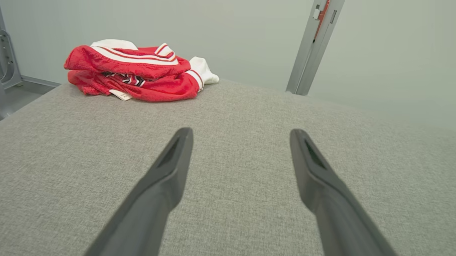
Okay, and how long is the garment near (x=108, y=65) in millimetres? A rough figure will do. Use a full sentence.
Taking its longest dimension, the garment near (x=108, y=65) measures about 228 mm.
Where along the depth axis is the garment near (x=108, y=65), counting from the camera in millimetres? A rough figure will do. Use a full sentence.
The distance between the lens and the garment near (x=108, y=65) is 333 mm.
